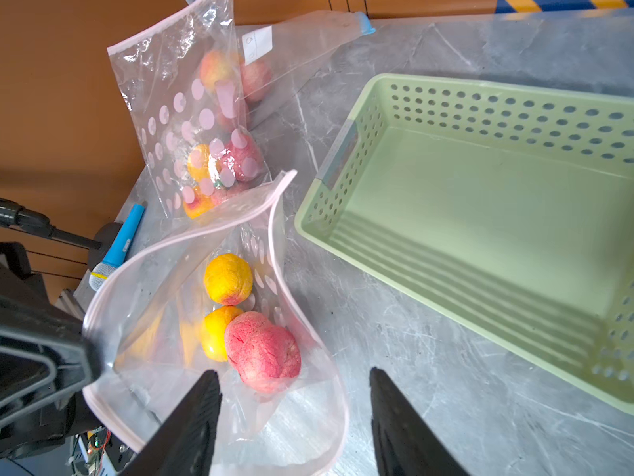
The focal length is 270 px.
- the green perforated basket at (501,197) distance (gripper tips) (centimeters): 32
